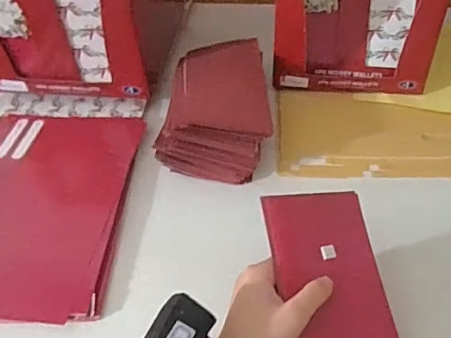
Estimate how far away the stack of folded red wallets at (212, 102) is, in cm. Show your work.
Edge pixels: (231, 40), (231, 184)
True size: about 17.0 cm
Size in pixels = 184 - 40 = 144 px
Focal length: about 480 px
Distance from the camera = focal length * true size / size in pixels = 480 * 17.0 / 144 = 56.7 cm
